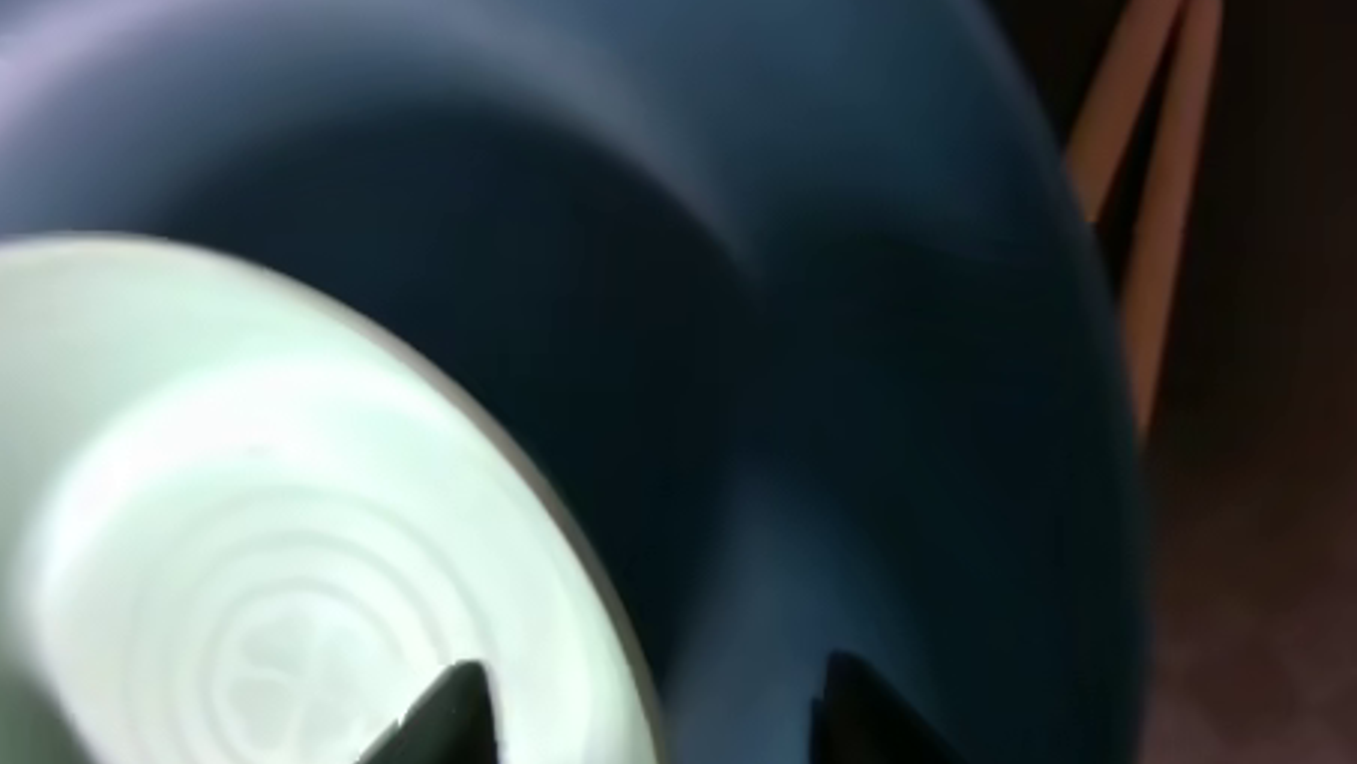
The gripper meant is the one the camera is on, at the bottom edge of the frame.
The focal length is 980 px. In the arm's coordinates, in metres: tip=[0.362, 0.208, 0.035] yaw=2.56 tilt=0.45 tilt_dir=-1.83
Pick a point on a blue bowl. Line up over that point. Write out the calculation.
Blue bowl: pixel (591, 100)
Going straight down, the gripper lands at: (670, 665)
Offset right in the picture: about -0.009 m
Offset up in the picture: about 0.068 m
Picture right, in the arm's axes = (cos(yaw), sin(yaw)) = (cos(2.56), sin(2.56)) = (-0.836, 0.549)
Picture up, in the arm's axes = (-sin(yaw), cos(yaw)) = (-0.549, -0.836)
Move = offset right * picture right + offset up * picture up = -0.009 * (-0.836, 0.549) + 0.068 * (-0.549, -0.836) = (-0.030, -0.062) m
Target = tip + move = (0.362, 0.208) + (-0.030, -0.062) = (0.332, 0.146) m
Length of the move = sqrt((-0.030)^2 + (-0.062)^2) = 0.069 m
Already lined up (within 0.02 m)? 0.069 >= 0.02, so no
